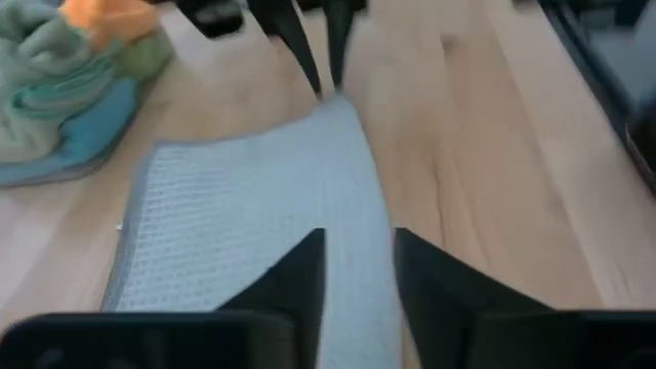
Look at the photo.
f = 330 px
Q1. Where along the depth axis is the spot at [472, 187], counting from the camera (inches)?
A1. approximately 8.3 in

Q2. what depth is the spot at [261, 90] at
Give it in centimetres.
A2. approximately 33.1 cm

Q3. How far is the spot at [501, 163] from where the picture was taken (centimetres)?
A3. approximately 21.7 cm

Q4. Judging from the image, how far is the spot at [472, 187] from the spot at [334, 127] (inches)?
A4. approximately 4.6 in

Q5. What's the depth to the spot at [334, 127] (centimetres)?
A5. approximately 27.4 cm

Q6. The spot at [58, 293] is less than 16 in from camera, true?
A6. yes

